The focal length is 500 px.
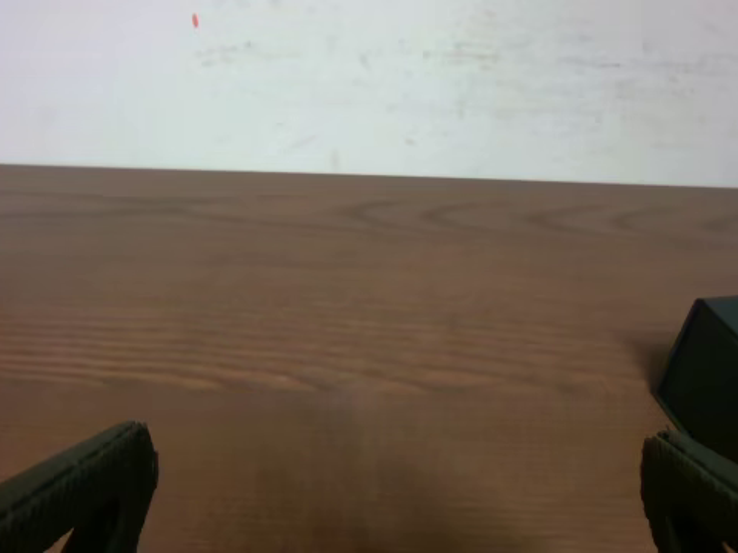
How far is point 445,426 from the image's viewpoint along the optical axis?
0.305 metres

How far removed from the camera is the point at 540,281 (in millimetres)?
432

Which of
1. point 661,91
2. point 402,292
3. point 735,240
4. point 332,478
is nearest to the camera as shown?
point 332,478

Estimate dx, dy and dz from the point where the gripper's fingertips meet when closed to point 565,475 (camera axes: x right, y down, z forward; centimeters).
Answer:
(10.6, 7.9, 18.0)

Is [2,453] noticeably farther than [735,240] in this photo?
No

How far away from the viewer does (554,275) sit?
0.438 m

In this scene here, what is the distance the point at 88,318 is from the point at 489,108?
1.484 feet

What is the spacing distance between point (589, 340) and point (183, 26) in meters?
0.507

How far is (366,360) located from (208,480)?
0.413ft

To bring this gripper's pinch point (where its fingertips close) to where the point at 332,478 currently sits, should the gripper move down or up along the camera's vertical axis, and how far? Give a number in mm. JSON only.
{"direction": "down", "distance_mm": 78}

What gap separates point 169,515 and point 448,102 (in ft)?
1.582

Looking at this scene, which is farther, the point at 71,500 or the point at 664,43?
the point at 664,43

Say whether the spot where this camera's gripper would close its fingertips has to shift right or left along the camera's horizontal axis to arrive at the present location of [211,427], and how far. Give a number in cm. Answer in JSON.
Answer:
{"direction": "left", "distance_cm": 10.0}

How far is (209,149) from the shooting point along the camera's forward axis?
613 millimetres

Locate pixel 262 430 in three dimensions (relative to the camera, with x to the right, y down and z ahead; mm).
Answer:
(-64, 93, 304)

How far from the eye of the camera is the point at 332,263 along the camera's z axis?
0.455 meters

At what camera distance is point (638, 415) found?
30.8cm

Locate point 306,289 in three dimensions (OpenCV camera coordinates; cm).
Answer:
(-5.1, 1.1, 42.3)

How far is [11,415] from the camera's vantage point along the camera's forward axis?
0.315 meters

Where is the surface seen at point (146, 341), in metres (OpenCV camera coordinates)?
(-0.159, 0.047, 0.369)

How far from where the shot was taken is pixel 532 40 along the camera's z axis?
1.716ft

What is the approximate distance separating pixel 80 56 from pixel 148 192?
0.162 metres

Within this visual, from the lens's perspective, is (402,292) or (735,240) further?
(735,240)

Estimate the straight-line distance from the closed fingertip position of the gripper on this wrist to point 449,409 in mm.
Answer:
231

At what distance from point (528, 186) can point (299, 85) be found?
0.292 meters

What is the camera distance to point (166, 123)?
1.958 feet

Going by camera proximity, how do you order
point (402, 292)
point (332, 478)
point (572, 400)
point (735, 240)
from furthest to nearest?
point (735, 240)
point (402, 292)
point (572, 400)
point (332, 478)
